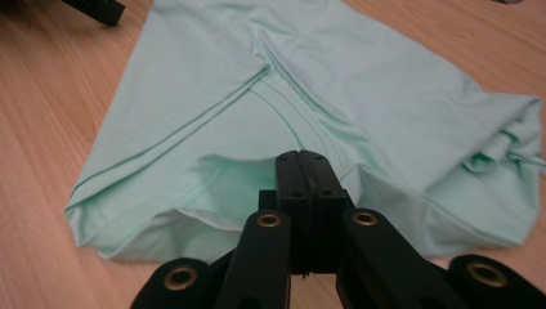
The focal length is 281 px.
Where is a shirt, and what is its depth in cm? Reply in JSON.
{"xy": [360, 90], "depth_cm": 21.2}
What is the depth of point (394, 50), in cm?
23.5
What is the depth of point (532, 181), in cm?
17.9
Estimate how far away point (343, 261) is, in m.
0.077
